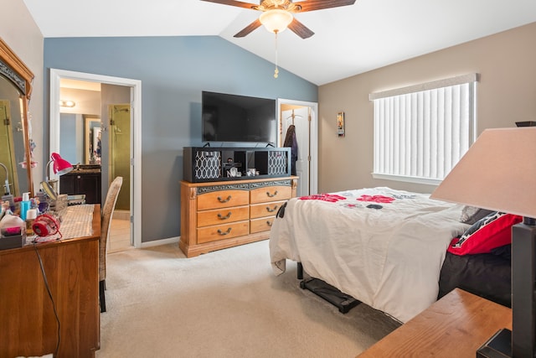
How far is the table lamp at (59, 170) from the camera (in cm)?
223.2
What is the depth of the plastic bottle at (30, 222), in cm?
161.4
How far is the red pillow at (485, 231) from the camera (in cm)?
138.9
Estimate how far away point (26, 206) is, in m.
1.689
